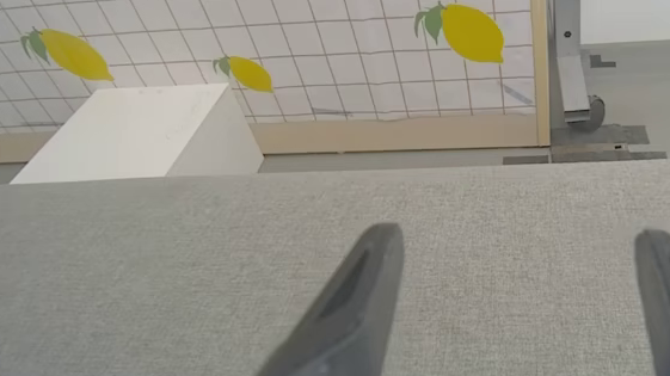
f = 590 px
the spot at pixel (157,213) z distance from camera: 0.399 m
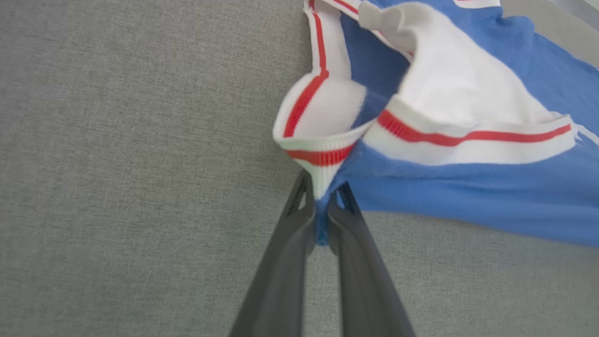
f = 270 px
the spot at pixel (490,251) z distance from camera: 0.207 m
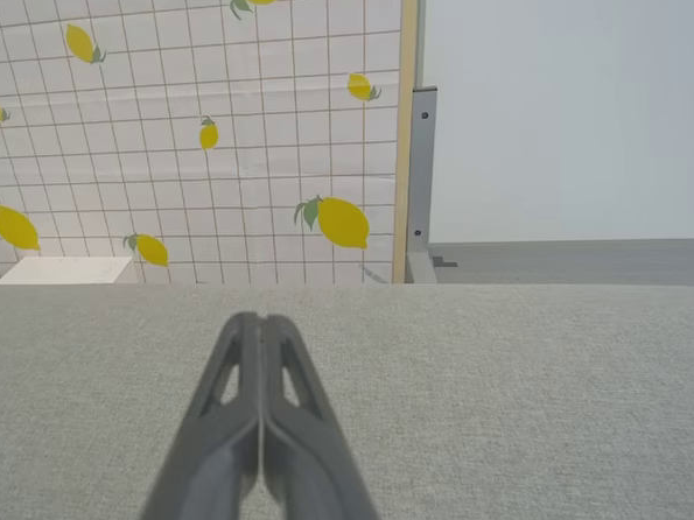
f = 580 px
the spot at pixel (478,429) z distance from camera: 0.301 m
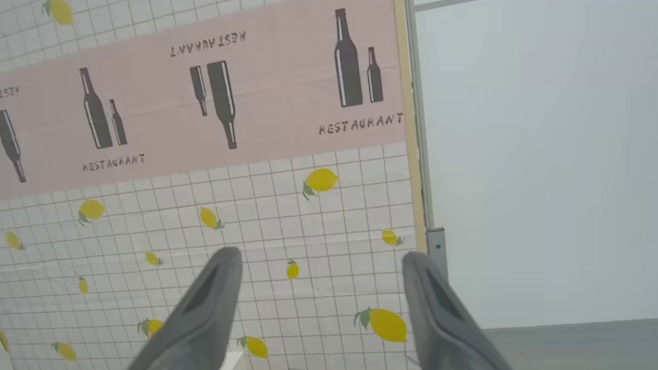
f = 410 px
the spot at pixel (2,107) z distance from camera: 0.977 m
